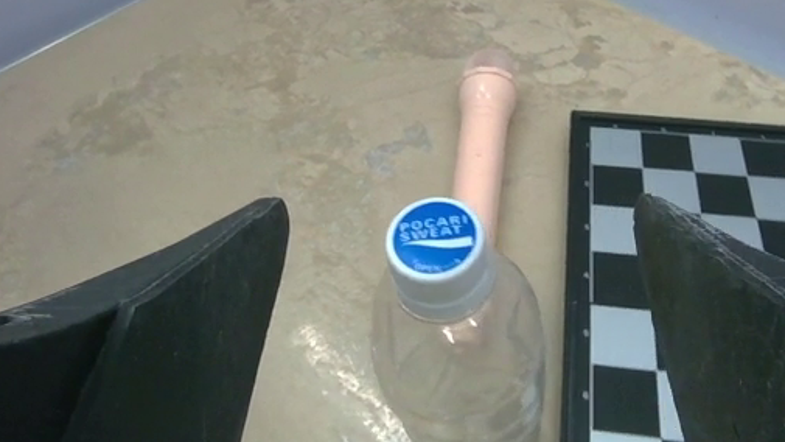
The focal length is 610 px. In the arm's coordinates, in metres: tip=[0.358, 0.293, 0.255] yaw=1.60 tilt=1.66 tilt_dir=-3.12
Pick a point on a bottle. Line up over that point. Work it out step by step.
Bottle: pixel (457, 326)
Going straight down, the gripper lands at: (465, 281)
Offset right in the picture ≈ -0.004 m
Offset up in the picture ≈ -0.002 m
Picture right, in the arm's axes = (cos(yaw), sin(yaw)) = (cos(1.60), sin(1.60)) = (-0.029, 1.000)
Picture up, in the arm's axes = (-sin(yaw), cos(yaw)) = (-1.000, -0.029)
Move = offset right × picture right + offset up × picture up = -0.004 × (-0.029, 1.000) + (-0.002) × (-1.000, -0.029) = (0.002, -0.004) m
Target = tip + move = (0.358, 0.293) + (0.002, -0.004) = (0.360, 0.289) m
Length of the move = √(0.002² + (-0.004)²) = 0.004 m
Lined up already (within 0.02 m)? 0.004 < 0.02, so yes
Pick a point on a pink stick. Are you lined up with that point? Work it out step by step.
Pink stick: pixel (488, 95)
Going straight down, the gripper lands at: (465, 281)
Offset right in the picture ≈ 0.010 m
Offset up in the picture ≈ 0.249 m
Picture right, in the arm's axes = (cos(yaw), sin(yaw)) = (cos(1.60), sin(1.60)) = (-0.029, 1.000)
Picture up, in the arm's axes = (-sin(yaw), cos(yaw)) = (-1.000, -0.029)
Move = offset right × picture right + offset up × picture up = 0.010 × (-0.029, 1.000) + 0.249 × (-1.000, -0.029) = (-0.249, 0.003) m
Target = tip + move = (0.358, 0.293) + (-0.249, 0.003) = (0.109, 0.296) m
Length of the move = √((-0.249)² + 0.003²) = 0.249 m
Lined up (within 0.02 m)? 0.249 ≥ 0.02, so no
